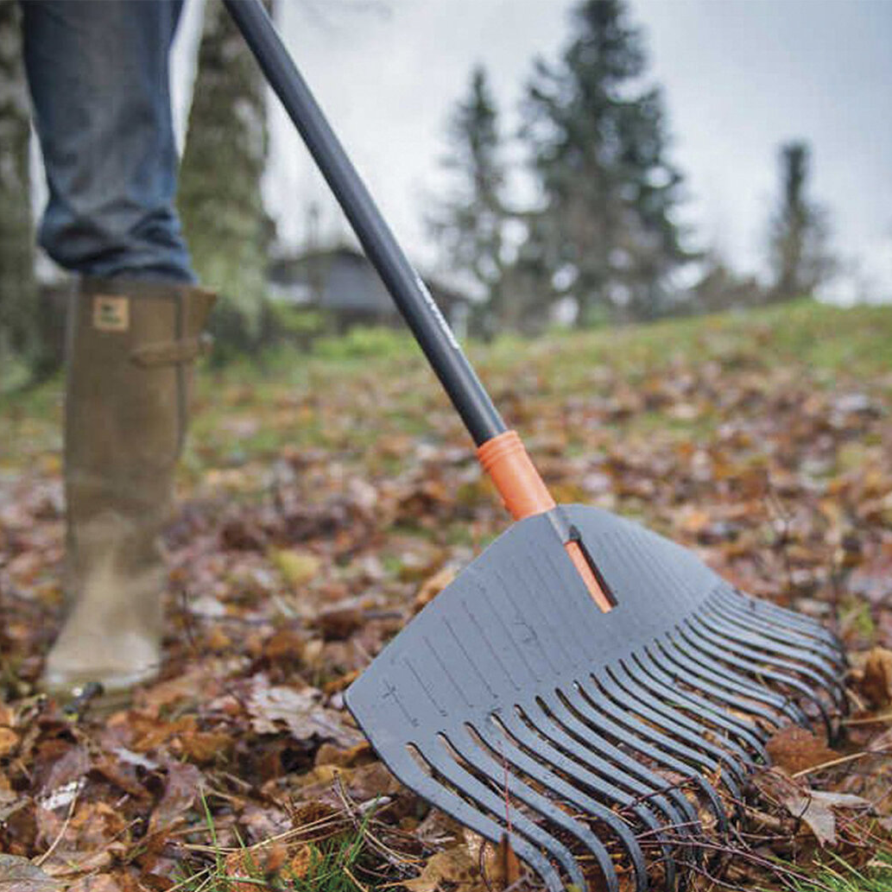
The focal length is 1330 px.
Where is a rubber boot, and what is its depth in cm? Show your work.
Location: (121, 474)
Edge pixels: (106, 699), (139, 281)
Span in pixels = √((139 − 106)² + (699 − 281)²) = 419 px
Actual span ≈ 44.7 cm
Distance = focal length × actual span / span in pixels = 1330 × 44.7 / 419 = 141.9 cm
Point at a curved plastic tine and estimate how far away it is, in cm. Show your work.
Location: (601, 777)
Edge pixels: (516, 707), (673, 862)
Span in pixels = √((673 − 516)² + (862 − 707)²) = 221 px
Actual span ≈ 15.1 cm
Distance = focal length × actual span / span in pixels = 1330 × 15.1 / 221 = 90.9 cm
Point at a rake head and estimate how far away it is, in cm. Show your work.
Location: (594, 705)
Edge pixels: (351, 705), (840, 701)
Span in pixels = √((840 − 351)² + (705 − 701)²) = 489 px
Actual span ≈ 35.5 cm
Distance = focal length × actual span / span in pixels = 1330 × 35.5 / 489 = 96.6 cm
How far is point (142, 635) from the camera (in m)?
1.428
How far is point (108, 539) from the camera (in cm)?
144.5
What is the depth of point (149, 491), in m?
1.459
